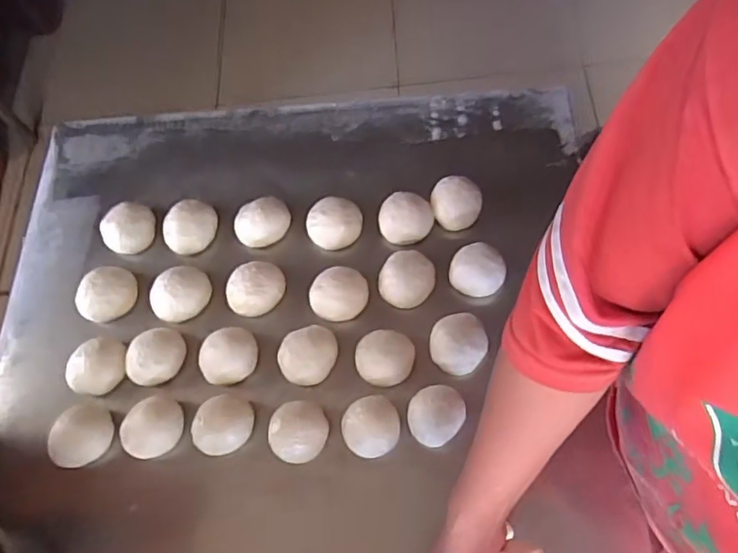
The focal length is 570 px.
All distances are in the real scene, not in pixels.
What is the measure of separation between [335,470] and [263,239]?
320mm

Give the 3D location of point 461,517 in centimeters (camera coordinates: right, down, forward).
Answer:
(7.6, 19.7, 45.6)

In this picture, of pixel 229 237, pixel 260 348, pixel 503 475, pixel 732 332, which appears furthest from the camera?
pixel 229 237

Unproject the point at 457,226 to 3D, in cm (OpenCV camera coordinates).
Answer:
(12.0, -6.8, 75.8)

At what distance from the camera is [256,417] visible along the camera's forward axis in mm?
705

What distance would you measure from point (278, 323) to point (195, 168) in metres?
0.291

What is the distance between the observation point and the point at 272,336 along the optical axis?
2.414ft

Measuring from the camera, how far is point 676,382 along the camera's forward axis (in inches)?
11.59

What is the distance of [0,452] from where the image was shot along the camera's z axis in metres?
0.743

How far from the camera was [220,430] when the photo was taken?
2.190ft

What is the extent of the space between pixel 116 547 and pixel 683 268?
25.82 inches

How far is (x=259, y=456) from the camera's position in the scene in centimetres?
68.1

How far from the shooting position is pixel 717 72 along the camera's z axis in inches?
8.89

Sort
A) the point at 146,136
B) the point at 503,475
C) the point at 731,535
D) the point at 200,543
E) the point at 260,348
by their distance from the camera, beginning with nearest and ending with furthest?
1. the point at 731,535
2. the point at 503,475
3. the point at 200,543
4. the point at 260,348
5. the point at 146,136

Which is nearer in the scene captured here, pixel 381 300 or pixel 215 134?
pixel 381 300

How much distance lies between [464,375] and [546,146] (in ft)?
1.176

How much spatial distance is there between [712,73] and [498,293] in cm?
50.4

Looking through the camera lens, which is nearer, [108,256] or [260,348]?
[260,348]

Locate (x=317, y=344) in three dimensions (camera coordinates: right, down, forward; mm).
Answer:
(-60, 82, 688)

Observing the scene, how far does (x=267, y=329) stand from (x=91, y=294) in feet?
0.751

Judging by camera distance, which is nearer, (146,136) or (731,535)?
(731,535)

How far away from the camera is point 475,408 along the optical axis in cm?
68.2

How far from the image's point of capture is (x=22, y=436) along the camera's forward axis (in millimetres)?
780
